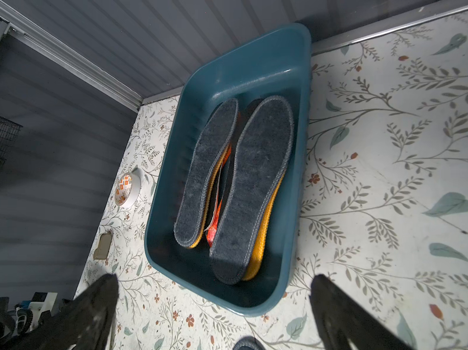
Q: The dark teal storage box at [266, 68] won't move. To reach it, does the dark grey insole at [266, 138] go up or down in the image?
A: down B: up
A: B
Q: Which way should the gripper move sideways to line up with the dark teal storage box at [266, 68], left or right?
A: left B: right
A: B
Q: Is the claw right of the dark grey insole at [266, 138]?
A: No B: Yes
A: A
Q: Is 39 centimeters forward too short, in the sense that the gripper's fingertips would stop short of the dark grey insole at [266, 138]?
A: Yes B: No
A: B
